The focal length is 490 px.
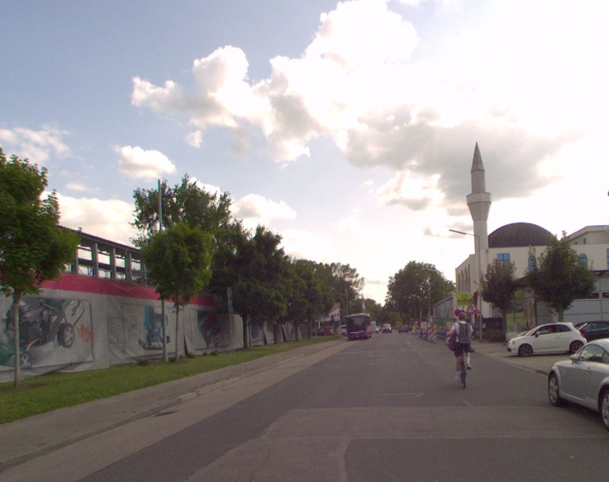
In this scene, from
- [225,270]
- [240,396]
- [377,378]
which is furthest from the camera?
[225,270]

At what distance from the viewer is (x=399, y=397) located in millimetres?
10039

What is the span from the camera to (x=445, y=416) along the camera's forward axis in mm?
7644

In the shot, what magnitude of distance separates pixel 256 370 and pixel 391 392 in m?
10.7

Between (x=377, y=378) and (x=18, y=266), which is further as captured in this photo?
(x=18, y=266)

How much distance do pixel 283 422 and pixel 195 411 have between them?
395cm

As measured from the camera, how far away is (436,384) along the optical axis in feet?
39.0

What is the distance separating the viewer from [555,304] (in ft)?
92.1

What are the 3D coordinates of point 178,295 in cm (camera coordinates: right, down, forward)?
(-592, 277, 2492)

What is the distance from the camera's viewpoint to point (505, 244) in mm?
72769

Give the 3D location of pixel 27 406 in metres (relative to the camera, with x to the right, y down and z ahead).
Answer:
(-6.35, 3.88, 12.09)

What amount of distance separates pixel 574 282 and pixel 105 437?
2543 cm

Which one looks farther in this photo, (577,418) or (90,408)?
(90,408)

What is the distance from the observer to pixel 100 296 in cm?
2361

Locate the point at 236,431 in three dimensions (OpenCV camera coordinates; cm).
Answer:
(-104, 296, 757)

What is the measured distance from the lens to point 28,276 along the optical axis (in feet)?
50.0

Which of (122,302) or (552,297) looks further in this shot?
(552,297)

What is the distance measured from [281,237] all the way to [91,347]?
17.6 metres

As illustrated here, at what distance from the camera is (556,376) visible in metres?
8.41

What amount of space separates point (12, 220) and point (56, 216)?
106 cm

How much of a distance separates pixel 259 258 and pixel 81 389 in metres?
21.8

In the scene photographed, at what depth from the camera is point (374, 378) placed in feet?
45.9

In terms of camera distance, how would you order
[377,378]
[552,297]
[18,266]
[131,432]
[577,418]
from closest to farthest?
[577,418], [131,432], [377,378], [18,266], [552,297]
